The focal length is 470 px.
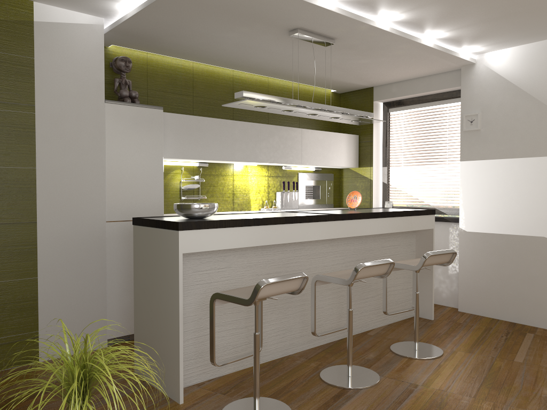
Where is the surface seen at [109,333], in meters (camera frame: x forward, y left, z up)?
(4.02, 1.39, -1.09)

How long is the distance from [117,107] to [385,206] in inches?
138

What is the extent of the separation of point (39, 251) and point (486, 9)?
3.96 meters

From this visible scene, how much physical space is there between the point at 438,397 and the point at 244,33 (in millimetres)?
3162

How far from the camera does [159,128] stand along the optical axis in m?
4.27

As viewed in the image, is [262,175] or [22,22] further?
[262,175]

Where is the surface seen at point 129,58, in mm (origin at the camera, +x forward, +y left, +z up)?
(4347, 1326, 1341)

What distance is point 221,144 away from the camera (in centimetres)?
488

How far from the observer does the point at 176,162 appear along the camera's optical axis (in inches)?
193

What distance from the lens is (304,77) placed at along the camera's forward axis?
5.60 meters

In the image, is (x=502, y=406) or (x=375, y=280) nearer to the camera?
(x=502, y=406)

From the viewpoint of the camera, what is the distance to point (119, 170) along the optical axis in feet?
13.3

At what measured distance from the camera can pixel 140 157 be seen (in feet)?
13.7

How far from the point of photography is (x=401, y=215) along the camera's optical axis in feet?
14.5

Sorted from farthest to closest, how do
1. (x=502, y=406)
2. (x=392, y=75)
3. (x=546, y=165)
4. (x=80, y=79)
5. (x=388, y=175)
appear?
1. (x=388, y=175)
2. (x=392, y=75)
3. (x=546, y=165)
4. (x=80, y=79)
5. (x=502, y=406)

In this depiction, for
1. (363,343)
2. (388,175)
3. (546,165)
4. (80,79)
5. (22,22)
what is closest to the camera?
(22,22)

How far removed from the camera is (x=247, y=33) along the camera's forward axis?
4.05 metres

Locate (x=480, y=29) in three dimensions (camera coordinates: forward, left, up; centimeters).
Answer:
(418, -183, 155)

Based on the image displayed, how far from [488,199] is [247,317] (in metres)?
2.94

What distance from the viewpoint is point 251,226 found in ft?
10.7

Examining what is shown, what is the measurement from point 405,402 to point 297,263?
133cm

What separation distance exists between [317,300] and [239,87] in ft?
8.82
